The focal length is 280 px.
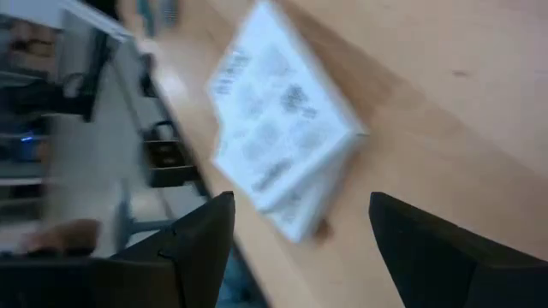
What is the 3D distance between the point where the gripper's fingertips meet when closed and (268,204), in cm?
8.1

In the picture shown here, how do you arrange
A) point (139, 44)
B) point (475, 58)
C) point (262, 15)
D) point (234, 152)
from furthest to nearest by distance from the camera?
1. point (139, 44)
2. point (234, 152)
3. point (262, 15)
4. point (475, 58)

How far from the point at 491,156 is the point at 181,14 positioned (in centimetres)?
33.8

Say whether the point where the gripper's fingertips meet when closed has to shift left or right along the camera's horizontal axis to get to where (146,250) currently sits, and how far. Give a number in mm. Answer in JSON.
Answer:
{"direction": "left", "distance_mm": 39}

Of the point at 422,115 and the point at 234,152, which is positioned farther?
the point at 234,152

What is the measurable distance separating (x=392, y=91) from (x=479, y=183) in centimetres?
6.5

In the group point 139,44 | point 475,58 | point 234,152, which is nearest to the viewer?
point 475,58

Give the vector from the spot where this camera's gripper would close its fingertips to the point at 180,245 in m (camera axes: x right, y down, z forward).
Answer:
(-0.033, 0.003, -0.045)

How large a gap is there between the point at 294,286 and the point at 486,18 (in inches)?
8.07

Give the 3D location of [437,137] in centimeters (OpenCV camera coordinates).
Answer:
(8.4, -0.9, 14.4)

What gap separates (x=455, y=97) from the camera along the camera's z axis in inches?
5.41

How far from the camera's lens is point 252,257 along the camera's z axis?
0.824 feet

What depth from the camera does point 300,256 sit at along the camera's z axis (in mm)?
212

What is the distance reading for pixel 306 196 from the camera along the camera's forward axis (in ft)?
0.599

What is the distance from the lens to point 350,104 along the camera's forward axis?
0.178 m

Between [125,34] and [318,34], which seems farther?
[125,34]

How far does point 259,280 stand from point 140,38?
389 mm

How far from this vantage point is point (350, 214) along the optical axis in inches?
7.10

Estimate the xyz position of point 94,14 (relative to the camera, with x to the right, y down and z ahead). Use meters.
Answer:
(-0.301, -0.233, 0.460)

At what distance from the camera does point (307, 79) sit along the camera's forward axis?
0.158 m

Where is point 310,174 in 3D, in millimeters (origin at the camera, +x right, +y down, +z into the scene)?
(20, 11, 165)

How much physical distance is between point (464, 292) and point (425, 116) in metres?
0.108

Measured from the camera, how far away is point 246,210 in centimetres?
25.5

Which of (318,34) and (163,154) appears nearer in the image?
(318,34)

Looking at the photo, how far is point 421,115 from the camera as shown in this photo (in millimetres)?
149

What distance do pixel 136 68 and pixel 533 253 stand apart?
0.494 metres

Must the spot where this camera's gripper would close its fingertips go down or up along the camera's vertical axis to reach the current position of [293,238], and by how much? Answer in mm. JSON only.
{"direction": "down", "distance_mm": 39}
